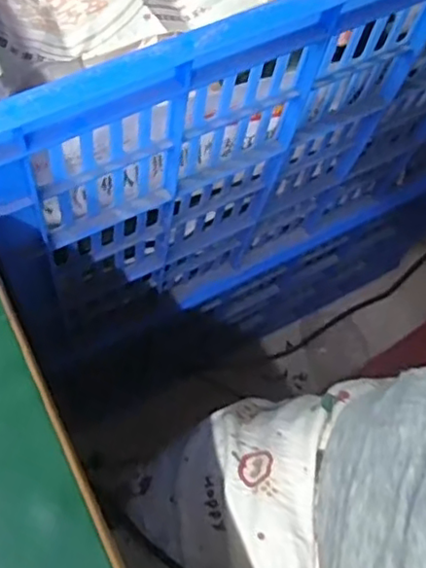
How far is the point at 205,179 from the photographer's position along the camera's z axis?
1.428ft

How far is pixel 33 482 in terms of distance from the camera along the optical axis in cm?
26.3

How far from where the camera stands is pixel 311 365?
1073 millimetres

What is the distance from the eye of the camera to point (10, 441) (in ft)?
0.872

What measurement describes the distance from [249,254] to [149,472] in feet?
0.884

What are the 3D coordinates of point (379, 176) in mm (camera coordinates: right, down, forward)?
(174, -120, 675)

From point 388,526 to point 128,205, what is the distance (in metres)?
0.231

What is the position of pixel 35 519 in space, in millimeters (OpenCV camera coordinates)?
(-72, 89, 258)

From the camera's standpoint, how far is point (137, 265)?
528 millimetres

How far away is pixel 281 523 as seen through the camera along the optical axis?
1.353 feet

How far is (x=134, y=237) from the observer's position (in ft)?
1.568

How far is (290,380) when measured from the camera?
1.062 m

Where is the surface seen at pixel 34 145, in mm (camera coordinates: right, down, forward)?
(-90, -69, 289)

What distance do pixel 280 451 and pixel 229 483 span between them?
0.040m

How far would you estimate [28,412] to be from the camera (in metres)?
0.270
